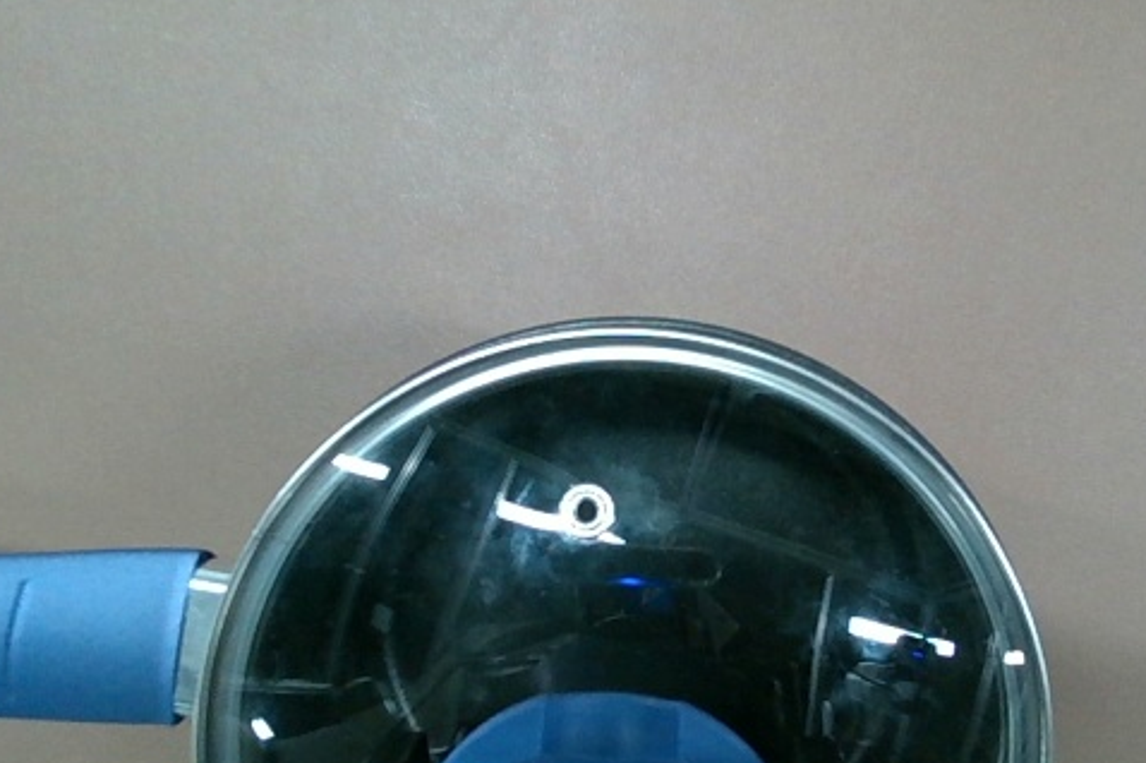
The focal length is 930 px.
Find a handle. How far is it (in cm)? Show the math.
Pixel: (70, 632)
Edge pixels: (50, 555), (50, 718)
Apparent size = 718 − 555 = 163 px
True size ≈ 3.4 cm
Depth = focal length × true size ÷ apparent size = 930 × 3.4 ÷ 163 = 19.4 cm
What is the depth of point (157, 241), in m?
0.27
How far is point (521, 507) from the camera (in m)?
0.18
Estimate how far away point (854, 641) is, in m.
0.19
